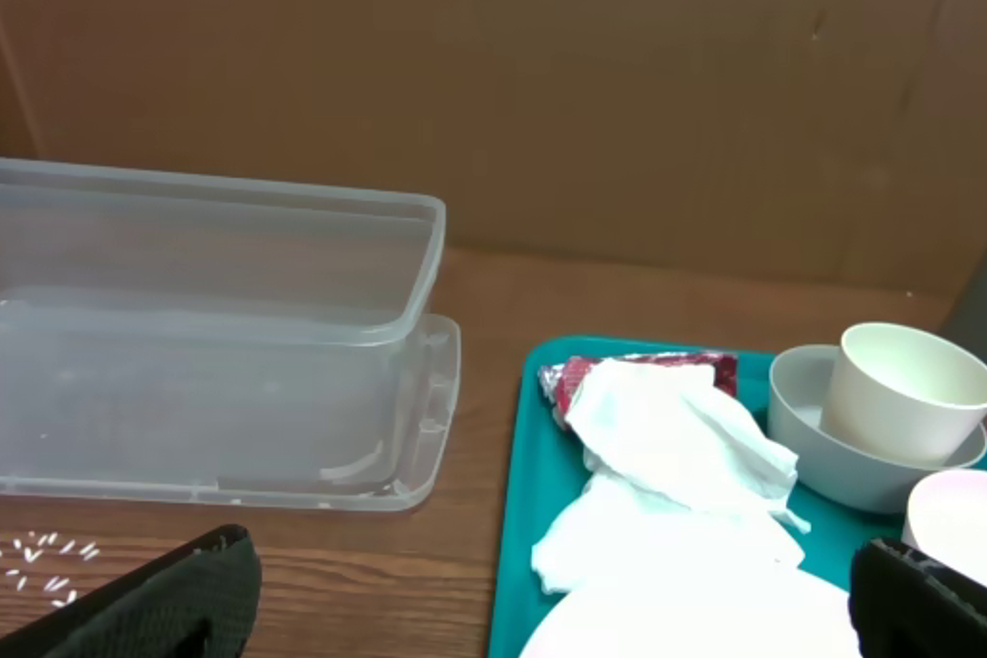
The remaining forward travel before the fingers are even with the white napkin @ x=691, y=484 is 18.3 cm.
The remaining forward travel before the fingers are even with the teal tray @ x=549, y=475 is 20.7 cm.
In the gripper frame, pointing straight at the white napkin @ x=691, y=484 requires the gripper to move down.
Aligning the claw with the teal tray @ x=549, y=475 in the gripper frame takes 0.5 cm to the left and 14.7 cm down.
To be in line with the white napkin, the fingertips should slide 6.8 cm to the right.
